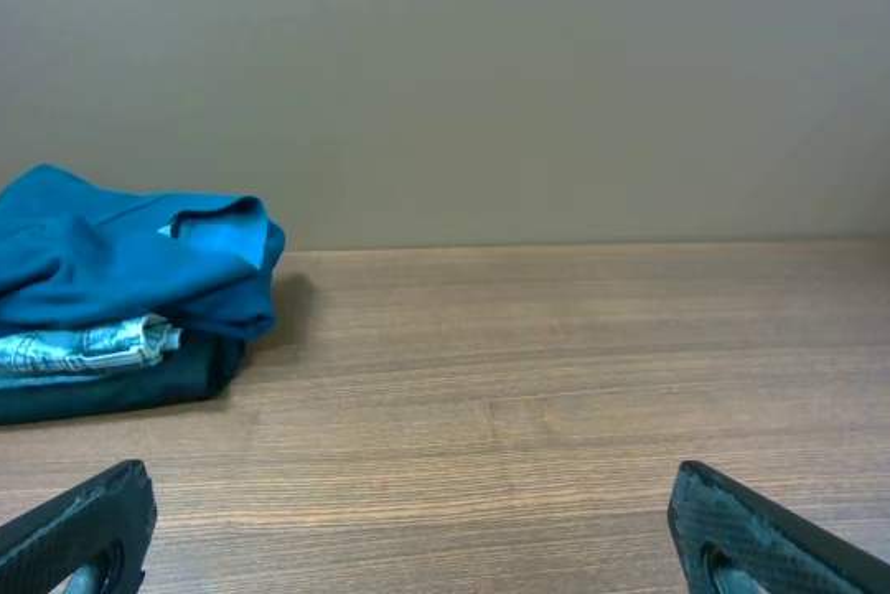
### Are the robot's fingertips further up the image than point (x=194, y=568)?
Yes.

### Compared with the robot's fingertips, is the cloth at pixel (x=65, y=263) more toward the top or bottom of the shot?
Top.

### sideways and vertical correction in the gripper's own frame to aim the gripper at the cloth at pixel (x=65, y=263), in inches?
10 in to the left, 3 in down.

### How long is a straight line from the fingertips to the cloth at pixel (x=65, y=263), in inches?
15 in.

